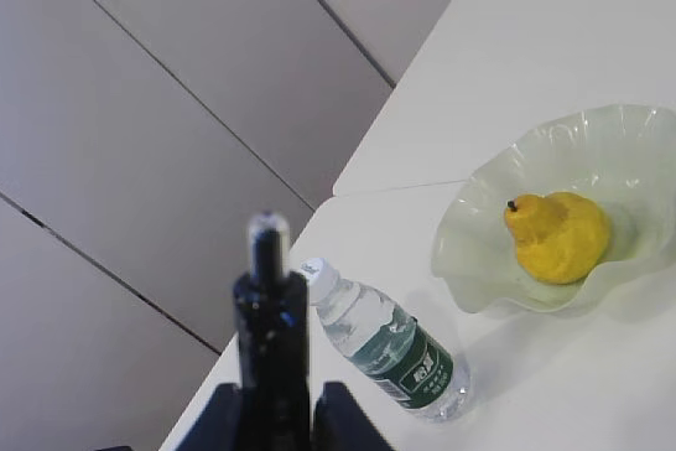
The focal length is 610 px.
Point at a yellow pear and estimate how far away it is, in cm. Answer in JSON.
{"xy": [560, 236], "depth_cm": 47.2}
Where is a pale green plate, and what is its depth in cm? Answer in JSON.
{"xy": [466, 254], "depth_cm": 56.8}
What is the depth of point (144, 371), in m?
1.172
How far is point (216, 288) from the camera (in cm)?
122.2
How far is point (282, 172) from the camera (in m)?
1.272
